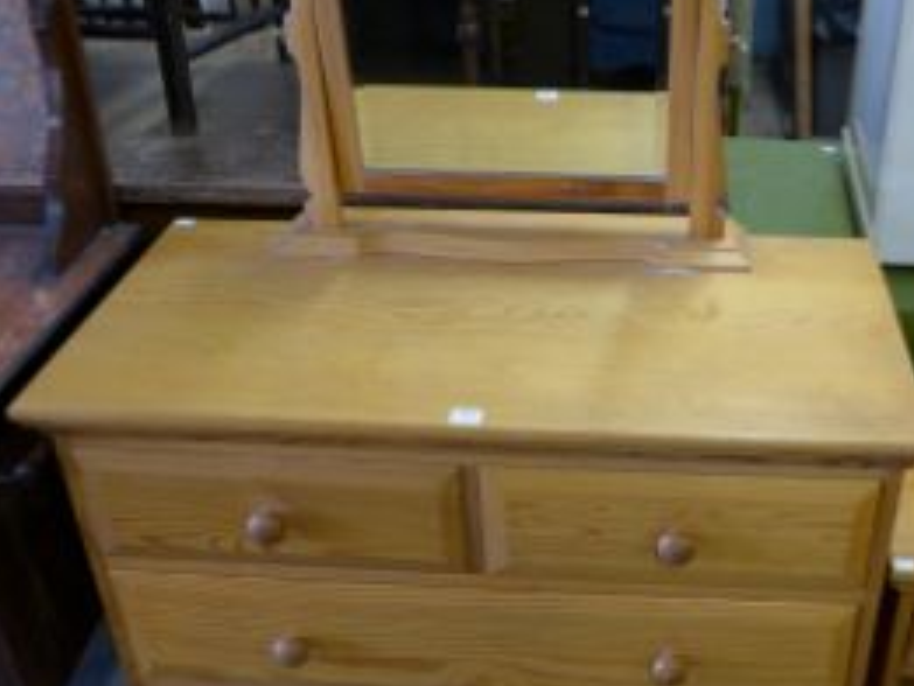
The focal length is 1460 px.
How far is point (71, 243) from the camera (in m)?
1.981
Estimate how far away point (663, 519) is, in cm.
168.1
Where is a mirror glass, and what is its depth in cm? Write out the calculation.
Position in the image: (506, 43)
Endpoints: (341, 12), (667, 68)
Apparent size = √((667 − 341)² + (68 − 12)²) = 331 px
Actual size ≈ 41.2 cm
Depth = focal length × actual size / apparent size = 1460 × 41.2 / 331 = 181.7 cm
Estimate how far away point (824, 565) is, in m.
1.713
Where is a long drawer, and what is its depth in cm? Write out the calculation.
Position in the image: (485, 638)
Endpoints: (127, 624), (849, 659)
Apparent size = √((849 − 127)² + (659 − 624)²) = 723 px
Actual size ≈ 90.1 cm
Depth = focal length × actual size / apparent size = 1460 × 90.1 / 723 = 181.9 cm
